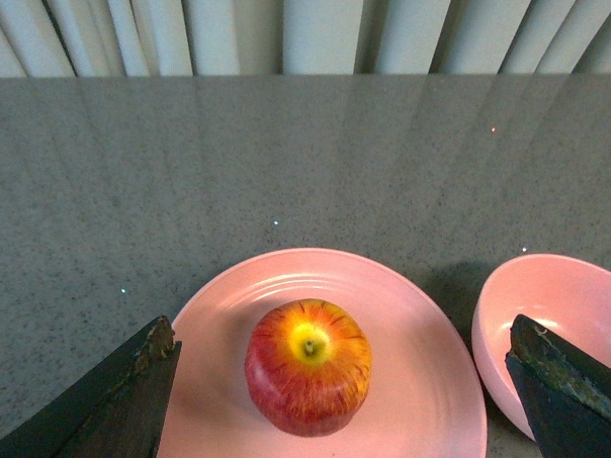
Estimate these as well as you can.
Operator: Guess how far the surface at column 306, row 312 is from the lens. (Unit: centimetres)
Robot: 22.3
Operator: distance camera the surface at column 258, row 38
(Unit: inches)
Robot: 19.9
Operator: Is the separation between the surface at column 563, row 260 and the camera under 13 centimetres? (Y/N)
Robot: N.
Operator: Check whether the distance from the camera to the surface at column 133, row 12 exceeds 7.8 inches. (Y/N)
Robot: Y.
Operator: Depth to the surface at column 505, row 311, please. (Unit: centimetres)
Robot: 28.8
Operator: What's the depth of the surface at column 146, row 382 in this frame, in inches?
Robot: 3.2
